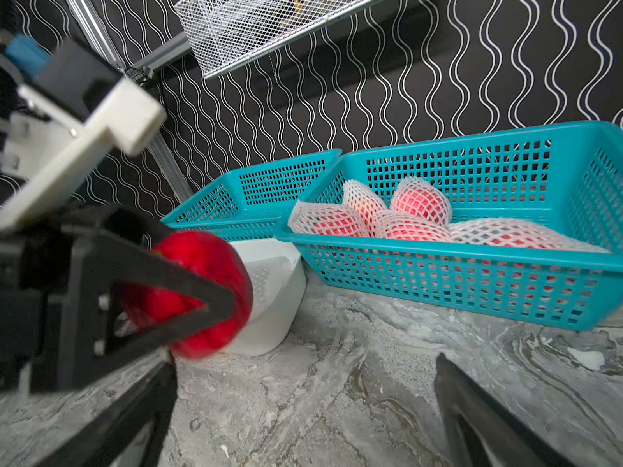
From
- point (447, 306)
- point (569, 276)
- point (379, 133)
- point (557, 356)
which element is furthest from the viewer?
point (379, 133)

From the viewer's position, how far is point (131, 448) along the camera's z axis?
0.08m

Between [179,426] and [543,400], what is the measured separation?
34.2 centimetres

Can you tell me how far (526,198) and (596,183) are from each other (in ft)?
0.30

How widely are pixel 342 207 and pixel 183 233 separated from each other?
0.747ft

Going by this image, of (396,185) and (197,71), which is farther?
(197,71)

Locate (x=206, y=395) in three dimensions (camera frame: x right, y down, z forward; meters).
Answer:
(-0.121, 0.175, 0.305)

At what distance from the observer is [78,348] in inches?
4.10

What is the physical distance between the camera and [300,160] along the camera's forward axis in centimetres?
59.9

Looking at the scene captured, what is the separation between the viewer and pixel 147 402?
0.08 metres

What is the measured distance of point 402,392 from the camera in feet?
0.81

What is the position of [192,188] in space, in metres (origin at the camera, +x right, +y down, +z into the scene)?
(-0.387, -0.138, 0.846)

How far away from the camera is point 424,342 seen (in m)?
0.28

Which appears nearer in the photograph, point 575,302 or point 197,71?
point 575,302

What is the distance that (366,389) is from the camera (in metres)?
0.26

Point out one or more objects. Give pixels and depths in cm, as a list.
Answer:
- full basket (471,252): 21.1 cm

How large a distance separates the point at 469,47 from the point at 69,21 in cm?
87.4

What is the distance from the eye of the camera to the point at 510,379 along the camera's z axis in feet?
0.75
